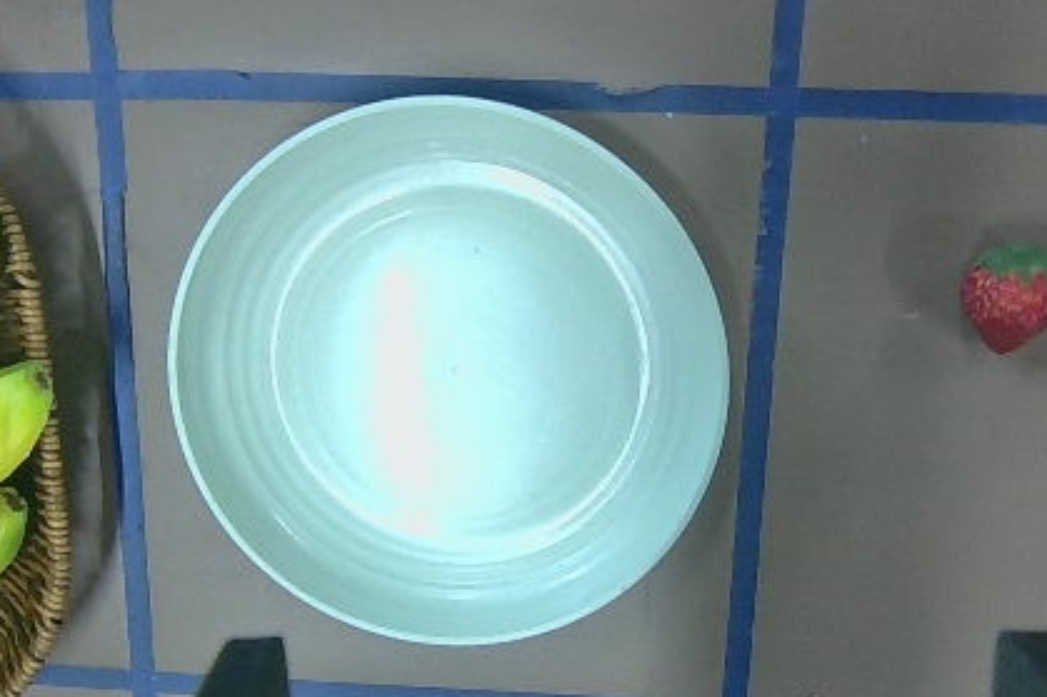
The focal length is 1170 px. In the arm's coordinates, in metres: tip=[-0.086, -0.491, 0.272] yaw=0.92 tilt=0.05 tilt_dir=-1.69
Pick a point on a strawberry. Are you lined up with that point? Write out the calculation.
Strawberry: pixel (1015, 281)
Where the gripper would land: (637, 314)
Gap right in the image ≈ 0.125 m
Gap up in the image ≈ 0.012 m
Image right, in the arm's axes = (cos(yaw), sin(yaw)) = (cos(0.92), sin(0.92)) = (0.606, 0.796)
Image up, in the arm's axes = (-sin(yaw), cos(yaw)) = (-0.796, 0.606)
Move = gap right · image right + gap up · image up = 0.125 · (0.606, 0.796) + 0.012 · (-0.796, 0.606) = (0.066, 0.107) m
Target = tip + move = (-0.086, -0.491) + (0.066, 0.107) = (-0.020, -0.384) m
Length of the move = √(0.066² + 0.107²) = 0.126 m
Lined up (within 0.02 m)? 0.126 ≥ 0.02, so no
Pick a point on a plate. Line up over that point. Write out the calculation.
Plate: pixel (448, 348)
Where the gripper would land: (637, 314)
Gap right in the image ≈ -0.068 m
Gap up in the image ≈ -0.013 m
Image right, in the arm's axes = (cos(yaw), sin(yaw)) = (cos(0.92), sin(0.92)) = (0.606, 0.796)
Image up, in the arm's axes = (-sin(yaw), cos(yaw)) = (-0.796, 0.606)
Move = gap right · image right + gap up · image up = -0.068 · (0.606, 0.796) + (-0.013) · (-0.796, 0.606) = (-0.031, -0.062) m
Target = tip + move = (-0.086, -0.491) + (-0.031, -0.062) = (-0.117, -0.553) m
Length of the move = √((-0.031)² + (-0.062)²) = 0.069 m
Lined up already (within 0.02 m)? 0.069 ≥ 0.02, so no
